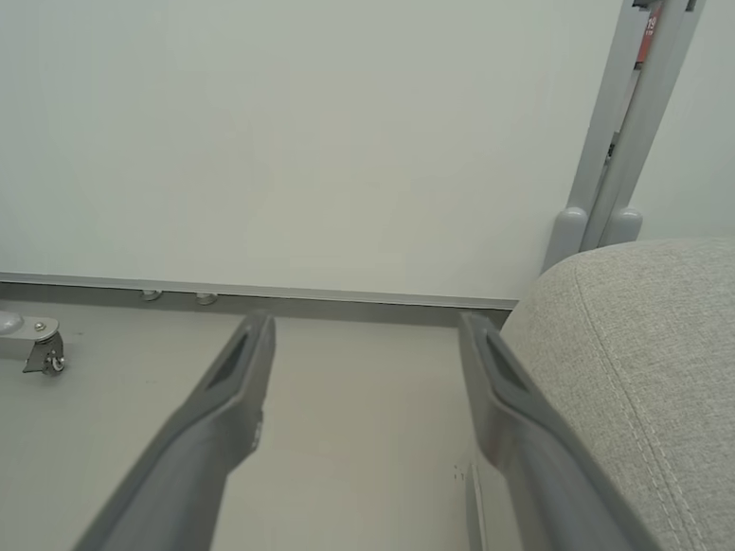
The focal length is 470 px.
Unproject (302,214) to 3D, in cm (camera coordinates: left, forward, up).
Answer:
(9.7, 70.3, 9.1)

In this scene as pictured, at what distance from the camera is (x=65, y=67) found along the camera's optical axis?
0.611 m

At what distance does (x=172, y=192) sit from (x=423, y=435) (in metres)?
0.516

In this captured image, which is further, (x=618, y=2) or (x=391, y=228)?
(x=391, y=228)

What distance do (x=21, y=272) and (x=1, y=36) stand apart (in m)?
0.405

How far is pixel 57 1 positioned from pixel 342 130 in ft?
1.231

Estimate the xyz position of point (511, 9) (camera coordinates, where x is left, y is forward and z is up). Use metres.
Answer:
(-0.159, 0.543, 0.293)

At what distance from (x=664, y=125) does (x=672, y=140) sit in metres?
0.024

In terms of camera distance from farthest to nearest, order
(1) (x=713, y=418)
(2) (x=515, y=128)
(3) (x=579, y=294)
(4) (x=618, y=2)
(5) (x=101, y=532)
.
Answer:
(2) (x=515, y=128) → (4) (x=618, y=2) → (3) (x=579, y=294) → (1) (x=713, y=418) → (5) (x=101, y=532)

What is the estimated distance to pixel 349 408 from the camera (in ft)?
2.219

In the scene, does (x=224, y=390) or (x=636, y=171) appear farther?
(x=636, y=171)

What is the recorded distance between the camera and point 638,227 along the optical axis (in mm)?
660

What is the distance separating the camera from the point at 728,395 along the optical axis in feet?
0.754

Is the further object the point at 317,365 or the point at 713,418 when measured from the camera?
the point at 317,365

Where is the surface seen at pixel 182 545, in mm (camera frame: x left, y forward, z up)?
(26, 61, -38)

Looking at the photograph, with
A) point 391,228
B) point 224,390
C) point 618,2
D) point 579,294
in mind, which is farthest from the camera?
point 391,228

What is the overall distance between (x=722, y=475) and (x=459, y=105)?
0.504 m

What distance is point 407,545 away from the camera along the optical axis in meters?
0.507

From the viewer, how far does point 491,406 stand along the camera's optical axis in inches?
3.21

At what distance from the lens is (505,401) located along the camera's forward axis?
7.8 centimetres

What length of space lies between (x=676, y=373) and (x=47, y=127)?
2.596ft

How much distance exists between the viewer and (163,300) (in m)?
0.895

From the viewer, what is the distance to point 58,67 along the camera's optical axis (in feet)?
2.003
